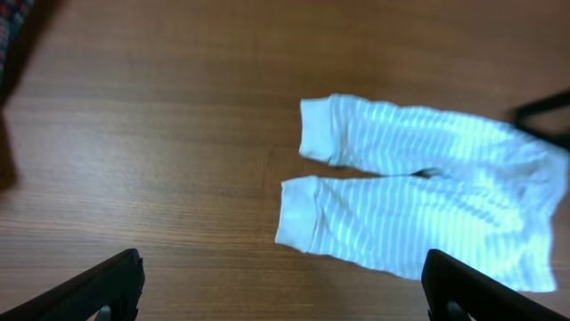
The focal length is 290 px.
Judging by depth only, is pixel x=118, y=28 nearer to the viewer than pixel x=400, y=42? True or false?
True
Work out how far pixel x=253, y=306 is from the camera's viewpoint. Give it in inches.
10.5 inches
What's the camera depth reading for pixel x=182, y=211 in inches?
10.8 inches
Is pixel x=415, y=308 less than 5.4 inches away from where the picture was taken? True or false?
False
